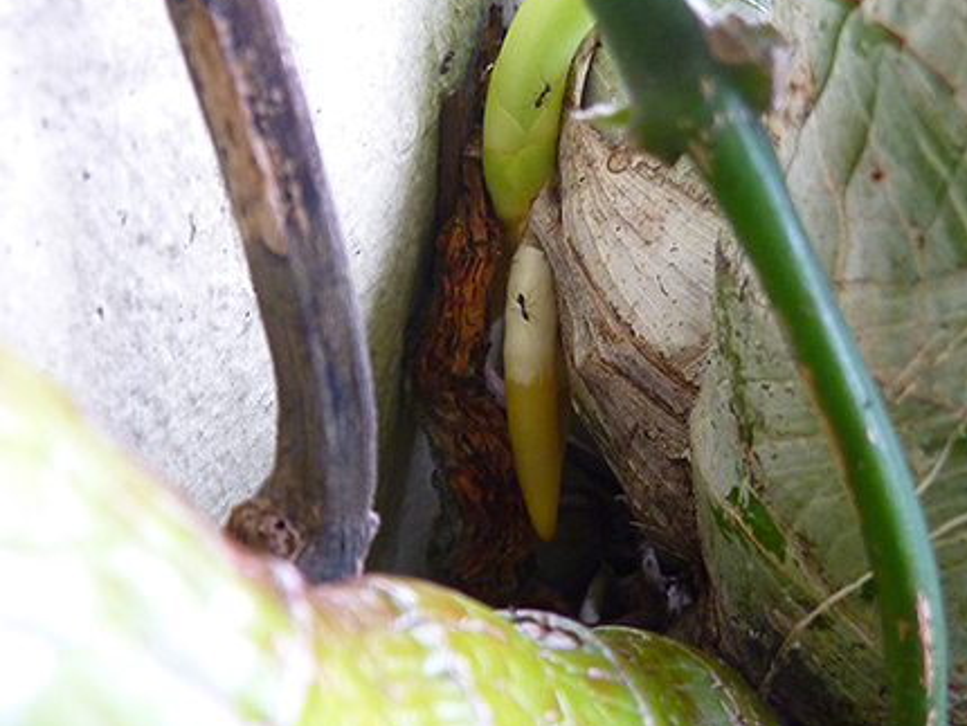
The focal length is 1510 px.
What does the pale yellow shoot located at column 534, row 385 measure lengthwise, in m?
0.045

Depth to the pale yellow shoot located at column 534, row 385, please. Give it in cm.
23.0

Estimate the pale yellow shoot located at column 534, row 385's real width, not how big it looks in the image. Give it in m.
0.009

